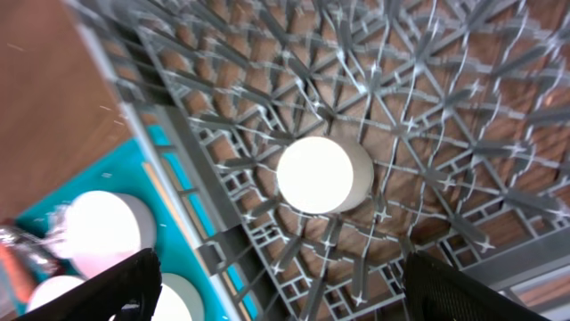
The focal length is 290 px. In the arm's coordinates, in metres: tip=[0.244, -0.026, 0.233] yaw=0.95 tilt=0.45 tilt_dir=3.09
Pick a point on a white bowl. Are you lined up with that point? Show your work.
White bowl: pixel (109, 221)
Where the gripper would land: (324, 198)
Error right in the image ≈ -0.283 m
Error up in the image ≈ -0.061 m
Image right, in the arm's axes = (cos(yaw), sin(yaw)) = (cos(0.95), sin(0.95)) = (0.582, 0.813)
Image up, in the arm's axes = (-sin(yaw), cos(yaw)) = (-0.813, 0.582)
Move = error right * image right + error up * image up = -0.283 * (0.582, 0.813) + (-0.061) * (-0.813, 0.582) = (-0.115, -0.266) m
New position = tip + move = (0.244, -0.026) + (-0.115, -0.266) = (0.129, -0.292) m
Length of the move = sqrt((-0.115)^2 + (-0.266)^2) = 0.290 m
Lined up (within 0.02 m)? 0.290 >= 0.02, so no
